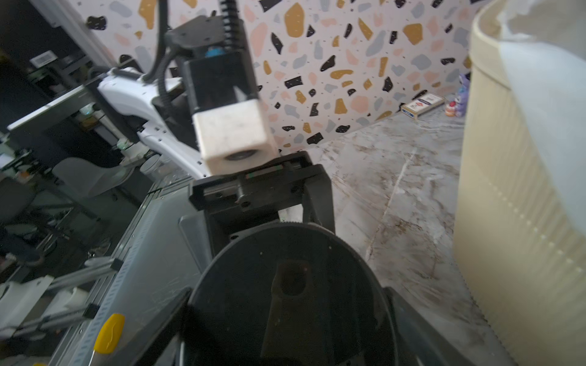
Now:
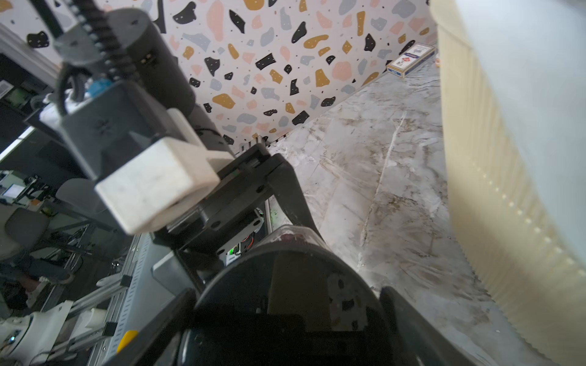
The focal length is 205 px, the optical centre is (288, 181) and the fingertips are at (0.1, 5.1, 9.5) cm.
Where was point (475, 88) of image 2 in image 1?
[507, 122]
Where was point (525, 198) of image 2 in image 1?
[542, 216]
